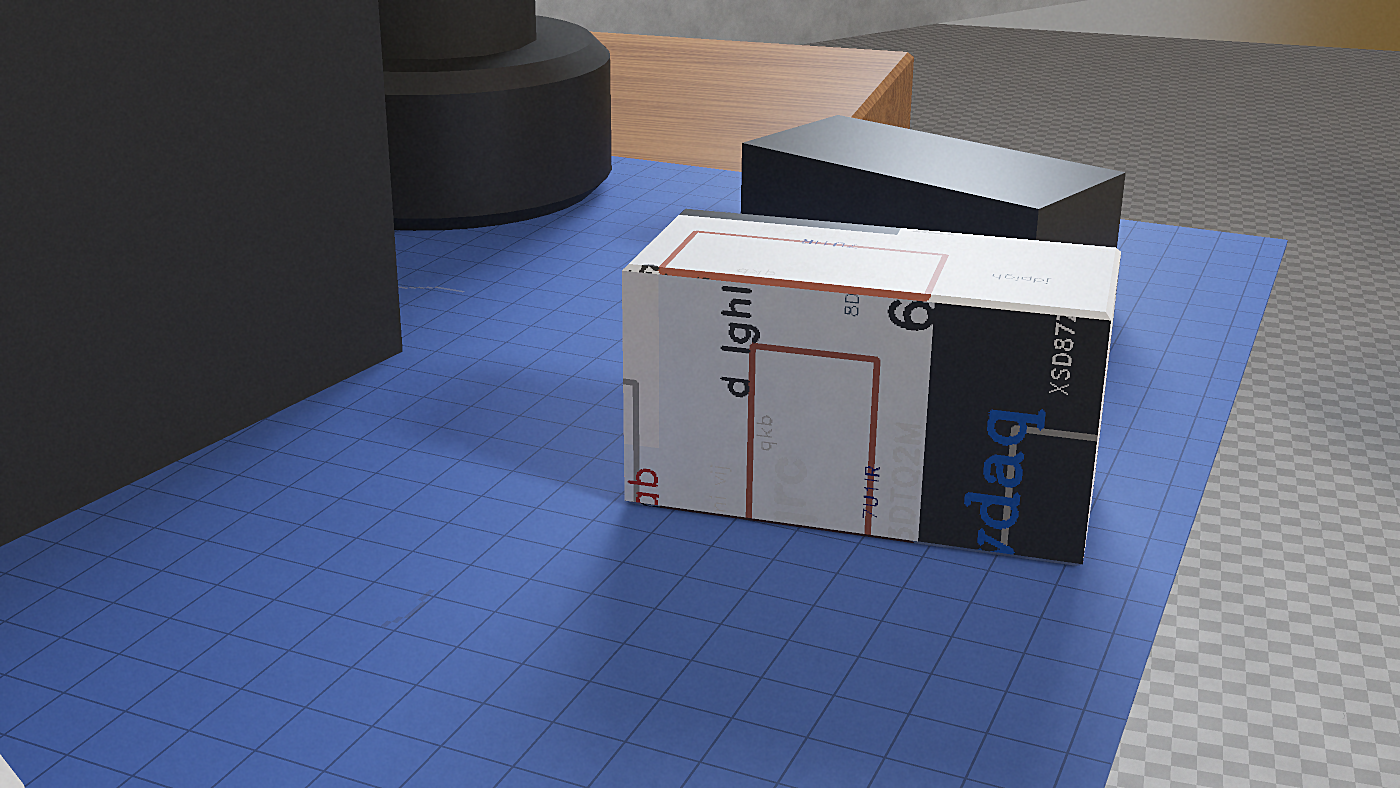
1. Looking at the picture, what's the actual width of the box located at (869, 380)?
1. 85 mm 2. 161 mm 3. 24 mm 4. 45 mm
4
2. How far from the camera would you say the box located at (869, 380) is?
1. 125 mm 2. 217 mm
2
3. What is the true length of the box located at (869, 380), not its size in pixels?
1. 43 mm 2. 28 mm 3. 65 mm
3
